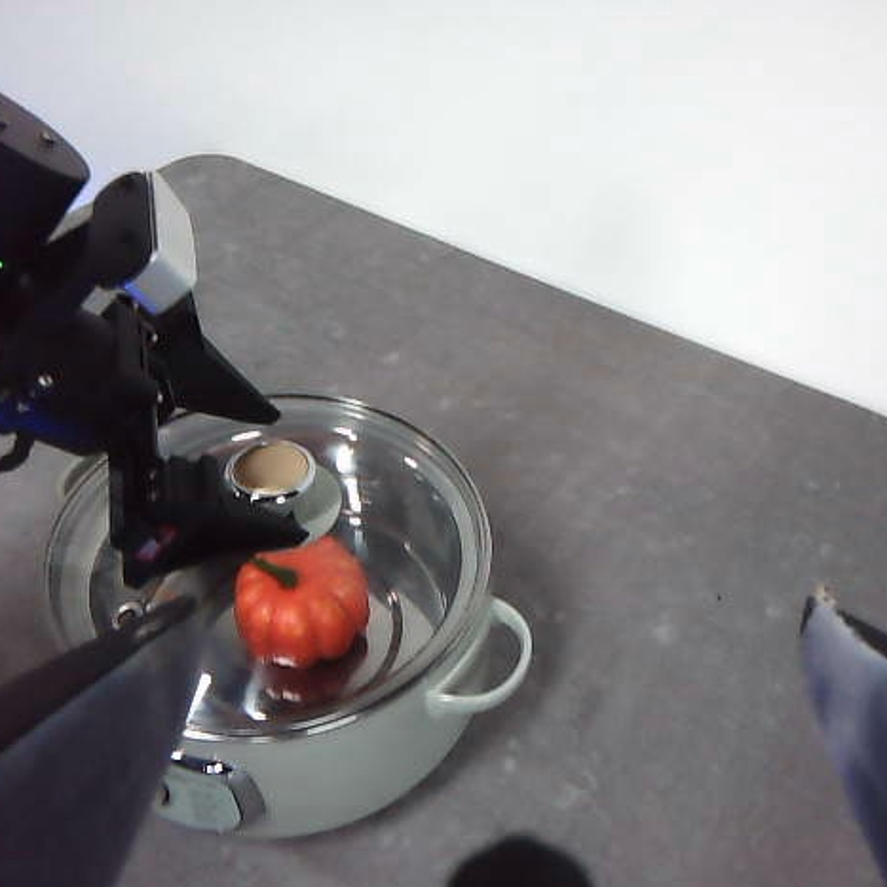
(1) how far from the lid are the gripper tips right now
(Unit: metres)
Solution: around 0.433 meters
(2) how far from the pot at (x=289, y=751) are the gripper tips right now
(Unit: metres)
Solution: around 0.319 meters
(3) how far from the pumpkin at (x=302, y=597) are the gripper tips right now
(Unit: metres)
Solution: around 0.382 meters
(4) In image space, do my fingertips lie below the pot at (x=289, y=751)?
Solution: no
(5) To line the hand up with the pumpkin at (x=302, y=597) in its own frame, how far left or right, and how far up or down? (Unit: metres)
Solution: 0.115 meters left and 0.183 meters down
